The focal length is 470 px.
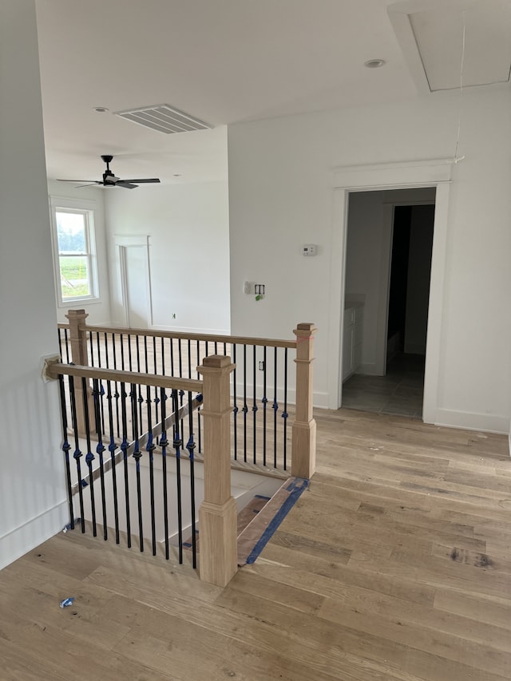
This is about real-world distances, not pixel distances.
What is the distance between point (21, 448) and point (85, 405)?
0.83 meters

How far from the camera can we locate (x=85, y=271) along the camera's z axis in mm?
9414

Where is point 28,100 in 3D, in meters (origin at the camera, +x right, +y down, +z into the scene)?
(-1.10, -1.16, 2.28)

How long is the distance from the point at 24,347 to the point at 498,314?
3.53 m

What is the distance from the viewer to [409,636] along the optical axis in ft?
6.14

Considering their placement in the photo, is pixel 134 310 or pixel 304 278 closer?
pixel 304 278

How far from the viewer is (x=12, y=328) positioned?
2.30 metres

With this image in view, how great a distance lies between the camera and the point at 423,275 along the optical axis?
744 centimetres

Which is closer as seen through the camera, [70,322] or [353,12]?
[353,12]

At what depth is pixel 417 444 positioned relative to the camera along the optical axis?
12.5 ft

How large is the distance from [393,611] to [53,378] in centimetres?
197

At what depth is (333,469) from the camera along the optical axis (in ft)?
10.9

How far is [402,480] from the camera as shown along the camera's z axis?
3.18m

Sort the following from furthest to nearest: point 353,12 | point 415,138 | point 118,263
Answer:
point 118,263 → point 415,138 → point 353,12

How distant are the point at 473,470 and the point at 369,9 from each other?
2.95 metres

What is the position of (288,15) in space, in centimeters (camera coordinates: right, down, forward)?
(18, -177, 257)

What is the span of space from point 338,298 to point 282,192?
116 centimetres

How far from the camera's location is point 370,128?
4.11 m

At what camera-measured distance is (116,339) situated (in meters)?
9.05

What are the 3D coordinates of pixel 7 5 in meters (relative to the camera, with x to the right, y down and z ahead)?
(-1.13, -1.52, 2.14)

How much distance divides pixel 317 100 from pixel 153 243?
5945 millimetres

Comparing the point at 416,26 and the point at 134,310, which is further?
the point at 134,310

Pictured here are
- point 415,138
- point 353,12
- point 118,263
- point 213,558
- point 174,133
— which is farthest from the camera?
point 118,263
